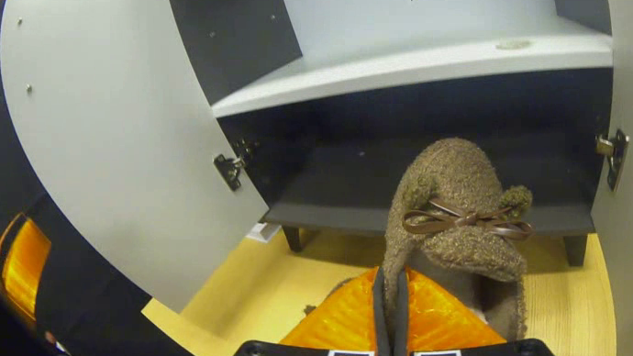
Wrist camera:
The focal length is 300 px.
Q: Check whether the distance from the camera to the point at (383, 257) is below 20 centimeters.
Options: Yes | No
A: No
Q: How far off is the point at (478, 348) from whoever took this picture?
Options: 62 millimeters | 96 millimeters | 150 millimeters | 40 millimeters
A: 62 millimeters
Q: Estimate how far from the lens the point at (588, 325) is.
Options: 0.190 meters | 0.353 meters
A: 0.190 meters
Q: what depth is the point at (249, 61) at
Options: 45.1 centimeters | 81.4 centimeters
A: 45.1 centimeters
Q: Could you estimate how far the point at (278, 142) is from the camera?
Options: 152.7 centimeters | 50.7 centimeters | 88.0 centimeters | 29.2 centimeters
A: 50.7 centimeters
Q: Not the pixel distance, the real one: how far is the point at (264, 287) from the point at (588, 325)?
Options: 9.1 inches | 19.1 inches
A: 19.1 inches
